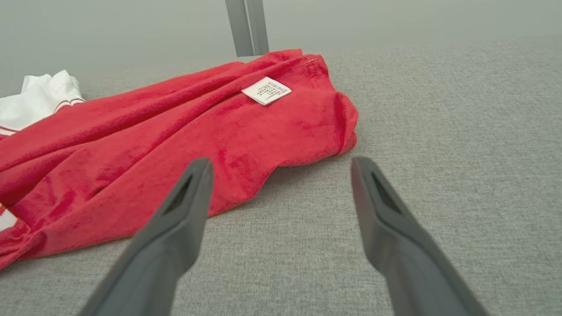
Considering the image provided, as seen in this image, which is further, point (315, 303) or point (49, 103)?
point (49, 103)

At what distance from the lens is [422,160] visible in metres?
0.248

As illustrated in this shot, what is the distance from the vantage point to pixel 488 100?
29.9 centimetres

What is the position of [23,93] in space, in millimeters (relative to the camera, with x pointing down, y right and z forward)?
(-68, -273, 354)

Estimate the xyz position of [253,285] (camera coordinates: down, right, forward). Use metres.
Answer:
(0.068, -0.015, 0.191)

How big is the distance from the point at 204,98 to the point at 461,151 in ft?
0.625

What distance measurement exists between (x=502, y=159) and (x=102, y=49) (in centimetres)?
83.3

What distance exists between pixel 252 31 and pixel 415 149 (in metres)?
0.570

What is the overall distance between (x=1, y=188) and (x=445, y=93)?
357mm

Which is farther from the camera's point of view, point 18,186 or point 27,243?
point 18,186

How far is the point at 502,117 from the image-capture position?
0.914 feet

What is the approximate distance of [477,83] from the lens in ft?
1.066

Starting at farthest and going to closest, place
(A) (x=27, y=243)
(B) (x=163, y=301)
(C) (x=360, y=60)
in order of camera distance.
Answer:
(C) (x=360, y=60), (A) (x=27, y=243), (B) (x=163, y=301)

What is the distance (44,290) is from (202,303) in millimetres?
98

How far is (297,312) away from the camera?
179 millimetres

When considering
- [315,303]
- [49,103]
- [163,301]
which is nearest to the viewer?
[163,301]

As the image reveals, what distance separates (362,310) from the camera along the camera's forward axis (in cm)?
17.7

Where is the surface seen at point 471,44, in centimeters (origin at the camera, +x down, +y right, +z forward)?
(-13.2, 22.2, 40.6)

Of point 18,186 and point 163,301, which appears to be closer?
point 163,301

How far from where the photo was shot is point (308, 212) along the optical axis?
222mm

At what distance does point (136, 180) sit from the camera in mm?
219

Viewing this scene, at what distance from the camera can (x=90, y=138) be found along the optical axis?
0.850 feet

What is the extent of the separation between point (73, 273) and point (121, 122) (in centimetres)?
11.2
